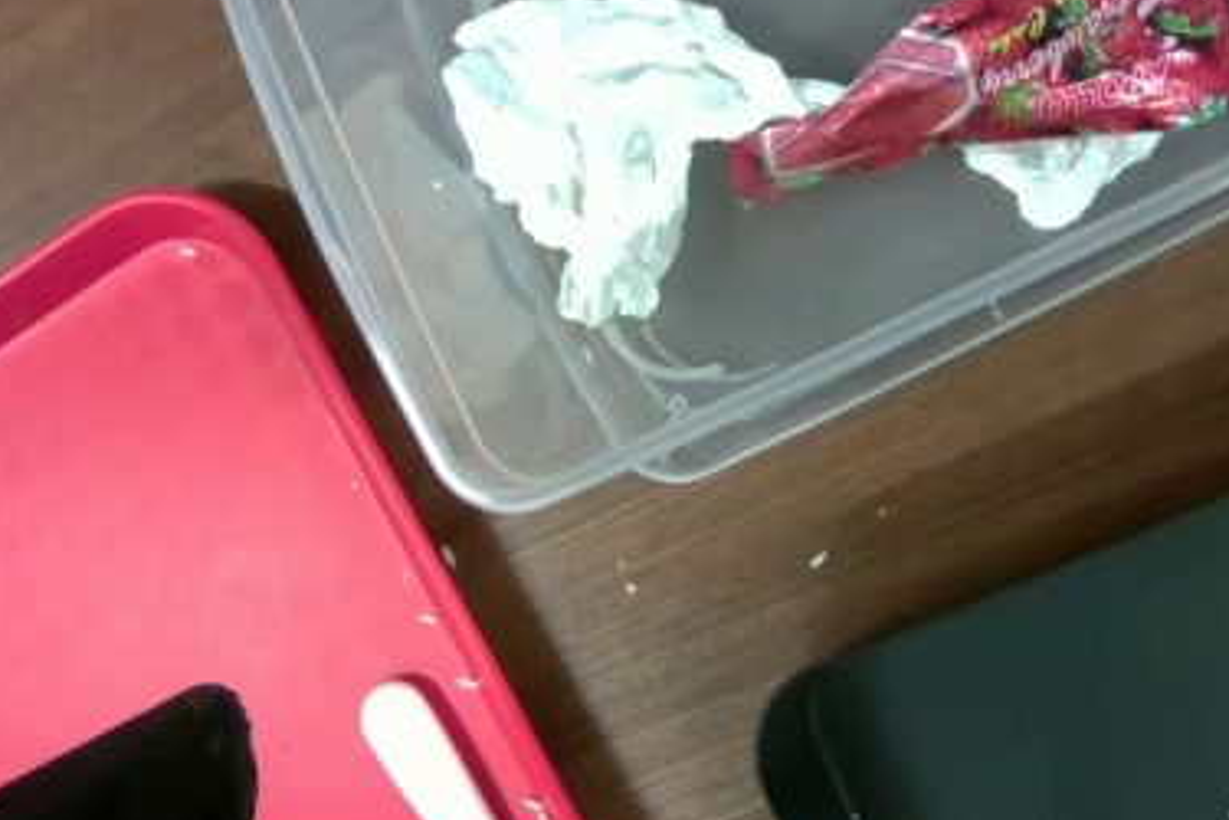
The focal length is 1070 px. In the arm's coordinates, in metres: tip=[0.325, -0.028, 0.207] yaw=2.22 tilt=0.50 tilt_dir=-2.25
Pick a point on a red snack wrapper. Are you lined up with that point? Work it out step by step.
Red snack wrapper: at (1092, 47)
Where the gripper would land: (864, 512)
Error right in the picture ~ 0.060 m
Error up in the picture ~ 0.122 m
Picture right, in the arm's axes = (cos(yaw), sin(yaw)) = (cos(2.22), sin(2.22)) = (-0.605, 0.797)
Picture up, in the arm's axes = (-sin(yaw), cos(yaw)) = (-0.797, -0.605)
Move = error right * picture right + error up * picture up = 0.060 * (-0.605, 0.797) + 0.122 * (-0.797, -0.605) = (-0.134, -0.026) m
Goal = tip + move = (0.325, -0.028) + (-0.134, -0.026) = (0.191, -0.054) m
Distance to move = sqrt((-0.134)**2 + (-0.026)**2) = 0.136 m
Lined up (within 0.02 m)? 0.136 >= 0.02, so no
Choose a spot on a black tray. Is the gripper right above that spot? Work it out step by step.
Black tray: at (1014, 762)
Where the gripper would land: (864, 512)
Error right in the picture ~ 0.042 m
Error up in the picture ~ -0.070 m
Picture right, in the arm's axes = (cos(yaw), sin(yaw)) = (cos(2.22), sin(2.22)) = (-0.605, 0.797)
Picture up, in the arm's axes = (-sin(yaw), cos(yaw)) = (-0.797, -0.605)
Move = error right * picture right + error up * picture up = 0.042 * (-0.605, 0.797) + (-0.070) * (-0.797, -0.605) = (0.030, 0.076) m
Goal = tip + move = (0.325, -0.028) + (0.030, 0.076) = (0.355, 0.048) m
Distance to move = sqrt(0.030**2 + 0.076**2) = 0.082 m
Lined up (within 0.02 m)? 0.082 >= 0.02, so no
